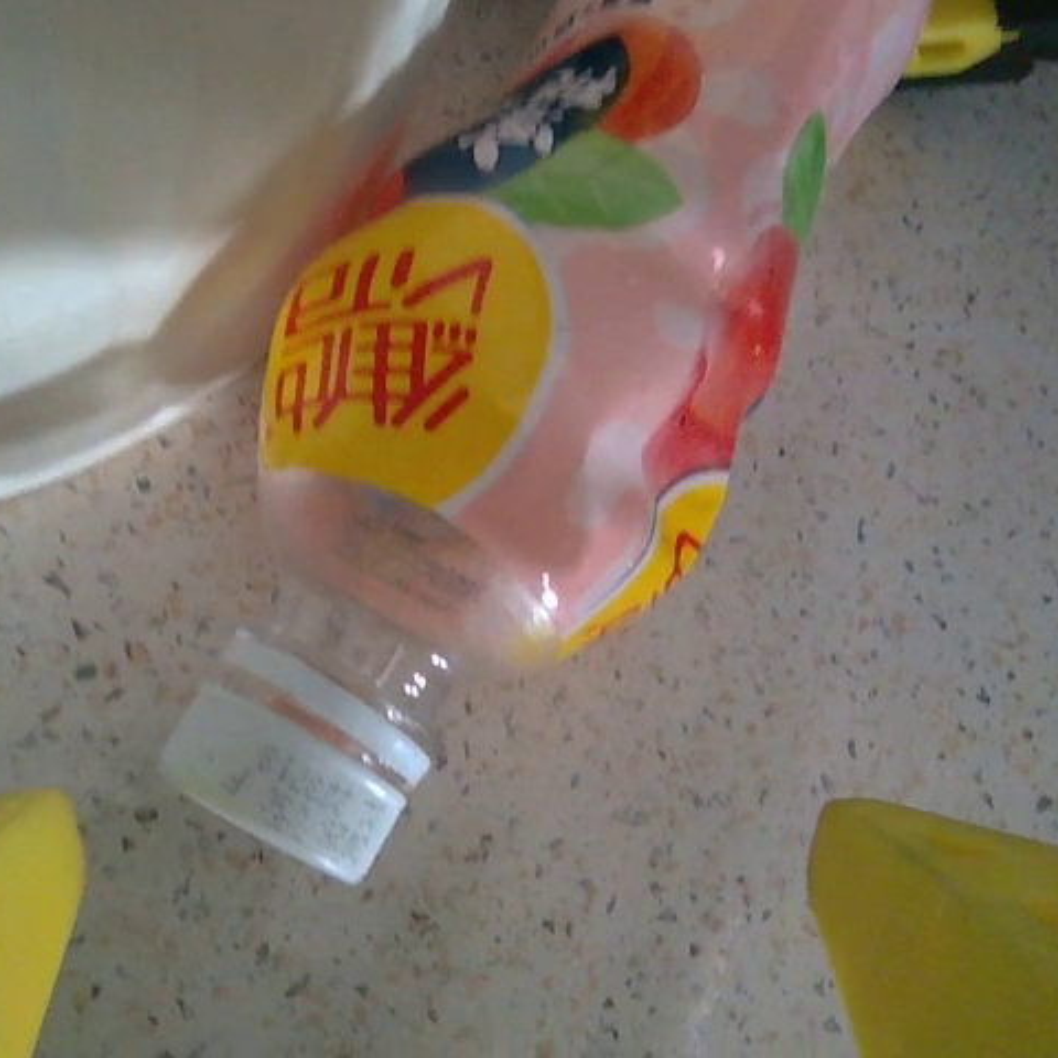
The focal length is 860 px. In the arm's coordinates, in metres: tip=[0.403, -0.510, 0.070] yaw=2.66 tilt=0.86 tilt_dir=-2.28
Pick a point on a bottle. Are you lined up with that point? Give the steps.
Bottle: pixel (521, 369)
Going straight down, the gripper lands at: (415, 843)
Offset right in the image ≈ 0.005 m
Offset up in the image ≈ 0.050 m
Image right, in the arm's axes = (cos(yaw), sin(yaw)) = (cos(2.66), sin(2.66)) = (-0.886, 0.463)
Image up, in the arm's axes = (-sin(yaw), cos(yaw)) = (-0.463, -0.886)
Move = offset right × image right + offset up × image up = 0.005 × (-0.886, 0.463) + 0.050 × (-0.463, -0.886) = (-0.028, -0.042) m
New position = tip + move = (0.403, -0.510) + (-0.028, -0.042) = (0.375, -0.552) m
Distance to move = √((-0.028)² + (-0.042)²) = 0.050 m
Lined up (within 0.02 m)? 0.050 ≥ 0.02, so no
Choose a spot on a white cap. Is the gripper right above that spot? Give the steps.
White cap: pixel (241, 759)
Going straight down, the gripper lands at: (415, 843)
Offset right in the image ≈ -0.023 m
Offset up in the image ≈ 0.009 m
Image right, in the arm's axes = (cos(yaw), sin(yaw)) = (cos(2.66), sin(2.66)) = (-0.886, 0.463)
Image up, in the arm's axes = (-sin(yaw), cos(yaw)) = (-0.463, -0.886)
Move = offset right × image right + offset up × image up = -0.023 × (-0.886, 0.463) + 0.009 × (-0.463, -0.886) = (0.016, -0.019) m
New position = tip + move = (0.403, -0.510) + (0.016, -0.019) = (0.419, -0.529) m
Distance to move = √(0.016² + (-0.019)²) = 0.025 m
Lined up (within 0.02 m)? 0.025 ≥ 0.02, so no
